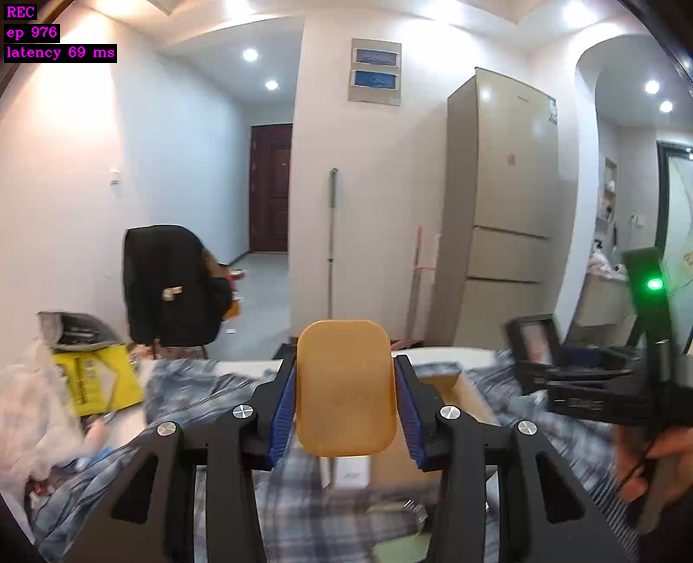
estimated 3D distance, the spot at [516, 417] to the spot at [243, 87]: 386.8 cm
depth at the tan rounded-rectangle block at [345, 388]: 10.2 cm
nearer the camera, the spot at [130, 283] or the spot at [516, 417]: the spot at [516, 417]
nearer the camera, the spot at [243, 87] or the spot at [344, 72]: the spot at [344, 72]
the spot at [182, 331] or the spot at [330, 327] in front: the spot at [330, 327]
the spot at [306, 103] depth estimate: 131.5 cm
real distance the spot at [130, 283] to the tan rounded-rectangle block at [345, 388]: 145.6 cm
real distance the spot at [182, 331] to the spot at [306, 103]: 150.3 cm
